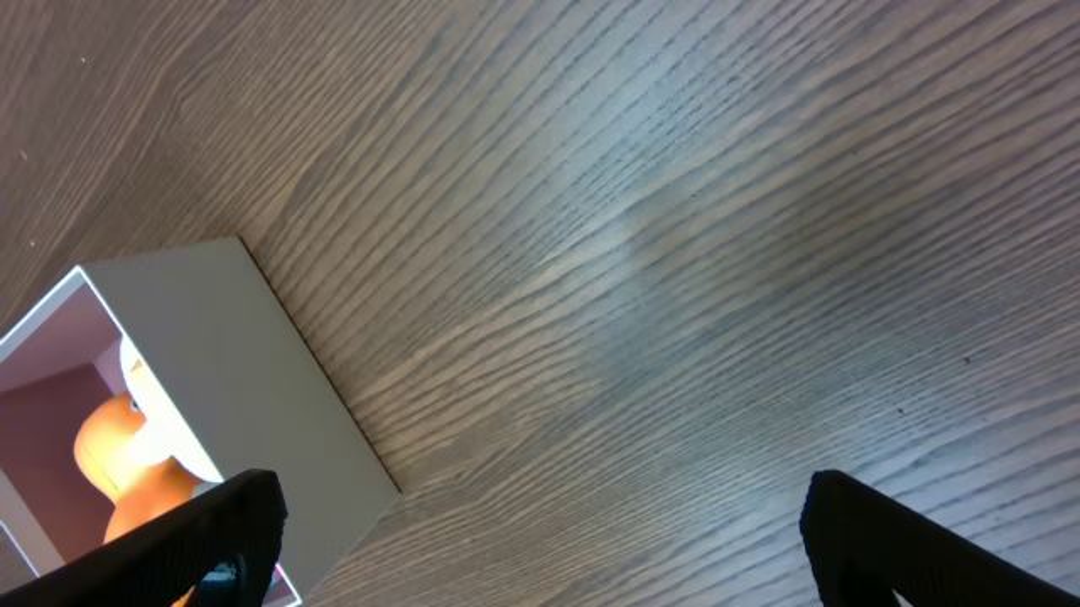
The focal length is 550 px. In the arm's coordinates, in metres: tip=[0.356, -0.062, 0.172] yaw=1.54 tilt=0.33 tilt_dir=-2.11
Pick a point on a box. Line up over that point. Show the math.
Box: pixel (178, 306)
Going straight down, the gripper lands at: (647, 277)
Error right in the picture: about -0.226 m
Error up in the picture: about -0.016 m
Picture right, in the arm's axes = (cos(yaw), sin(yaw)) = (cos(1.54), sin(1.54)) = (0.031, 1.000)
Picture up, in the arm's axes = (-sin(yaw), cos(yaw)) = (-1.000, 0.031)
Move = error right * picture right + error up * picture up = -0.226 * (0.031, 1.000) + (-0.016) * (-1.000, 0.031) = (0.009, -0.226) m
Target = tip + move = (0.356, -0.062) + (0.009, -0.226) = (0.365, -0.288) m
Distance to move = sqrt(0.009^2 + (-0.226)^2) = 0.226 m
Lined up already (within 0.02 m)? 0.226 >= 0.02, so no
